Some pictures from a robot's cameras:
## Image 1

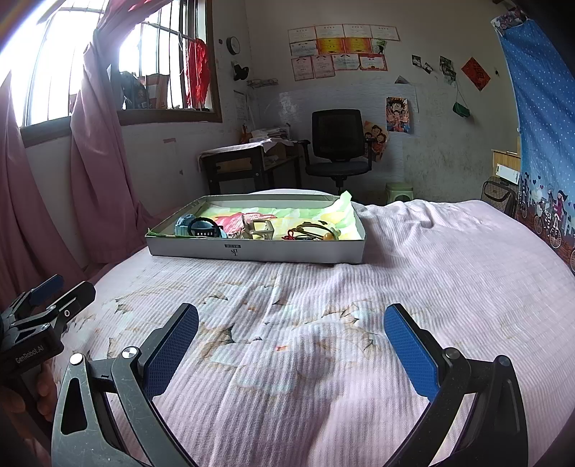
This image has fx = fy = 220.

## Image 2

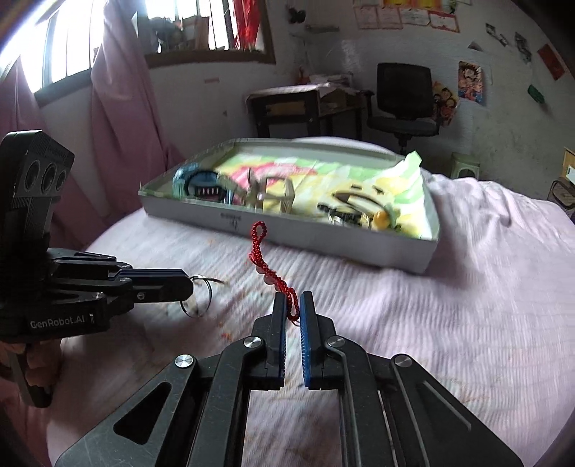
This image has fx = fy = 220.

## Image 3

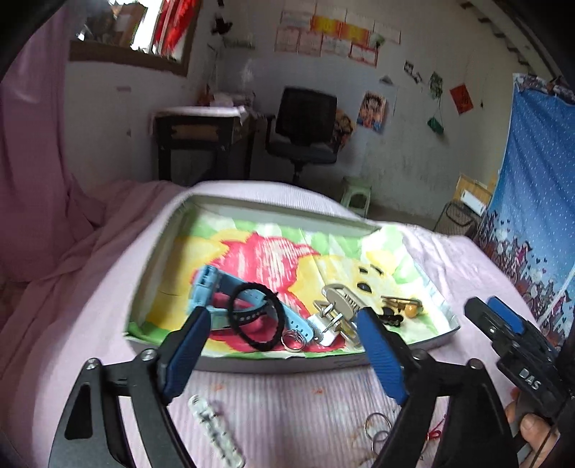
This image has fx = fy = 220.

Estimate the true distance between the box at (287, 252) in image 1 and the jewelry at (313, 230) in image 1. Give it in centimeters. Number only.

11.3

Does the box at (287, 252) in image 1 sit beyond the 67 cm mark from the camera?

nope

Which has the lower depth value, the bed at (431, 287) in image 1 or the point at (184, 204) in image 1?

bed at (431, 287) in image 1

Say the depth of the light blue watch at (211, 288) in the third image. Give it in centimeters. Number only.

15.8

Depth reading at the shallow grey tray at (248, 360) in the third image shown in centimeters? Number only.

13.0

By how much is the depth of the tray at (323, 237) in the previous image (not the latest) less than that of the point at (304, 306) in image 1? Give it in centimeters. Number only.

5.1

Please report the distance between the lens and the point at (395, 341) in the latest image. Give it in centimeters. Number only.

7.5

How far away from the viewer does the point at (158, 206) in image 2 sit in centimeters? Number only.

23.6

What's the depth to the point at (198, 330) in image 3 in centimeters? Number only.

8.9

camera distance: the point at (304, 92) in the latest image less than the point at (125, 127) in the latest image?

nope

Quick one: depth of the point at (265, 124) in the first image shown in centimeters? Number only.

201.1

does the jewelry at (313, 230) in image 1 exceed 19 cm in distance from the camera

yep

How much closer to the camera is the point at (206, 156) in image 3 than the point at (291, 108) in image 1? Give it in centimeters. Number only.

35.7

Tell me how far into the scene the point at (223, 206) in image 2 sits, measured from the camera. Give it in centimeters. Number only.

19.5

